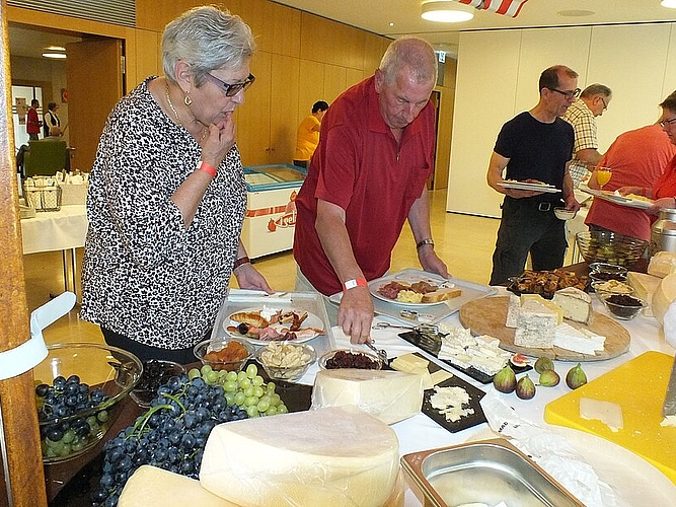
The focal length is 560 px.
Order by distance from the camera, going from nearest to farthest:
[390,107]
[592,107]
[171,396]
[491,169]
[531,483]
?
[531,483] → [171,396] → [390,107] → [491,169] → [592,107]

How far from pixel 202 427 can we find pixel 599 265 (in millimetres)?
2225

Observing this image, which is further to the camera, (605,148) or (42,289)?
(605,148)

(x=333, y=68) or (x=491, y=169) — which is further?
(x=333, y=68)

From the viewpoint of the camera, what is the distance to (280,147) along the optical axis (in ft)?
27.8

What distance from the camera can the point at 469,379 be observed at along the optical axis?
1.40 meters

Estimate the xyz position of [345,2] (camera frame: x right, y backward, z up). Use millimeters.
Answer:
(95, -7826, 3492)

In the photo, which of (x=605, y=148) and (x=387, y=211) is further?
(x=605, y=148)

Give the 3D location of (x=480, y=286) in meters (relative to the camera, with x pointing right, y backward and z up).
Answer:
(0.54, -2.15, -0.12)

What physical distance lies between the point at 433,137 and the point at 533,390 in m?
1.32

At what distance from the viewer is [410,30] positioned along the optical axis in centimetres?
1022

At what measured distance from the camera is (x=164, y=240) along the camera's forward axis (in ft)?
5.04

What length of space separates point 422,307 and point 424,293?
9cm

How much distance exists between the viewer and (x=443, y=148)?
13.8 meters

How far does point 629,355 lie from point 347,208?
1087 mm

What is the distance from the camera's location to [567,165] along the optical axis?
12.3ft

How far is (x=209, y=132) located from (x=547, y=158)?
268 centimetres

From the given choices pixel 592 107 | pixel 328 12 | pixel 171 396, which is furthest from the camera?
pixel 328 12

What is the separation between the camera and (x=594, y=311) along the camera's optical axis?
199 centimetres

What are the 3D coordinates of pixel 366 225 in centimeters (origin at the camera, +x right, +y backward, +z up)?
(12, -231, 11)

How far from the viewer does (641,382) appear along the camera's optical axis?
1398 mm

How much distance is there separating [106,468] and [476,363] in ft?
3.12

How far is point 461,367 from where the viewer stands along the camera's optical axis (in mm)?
1434
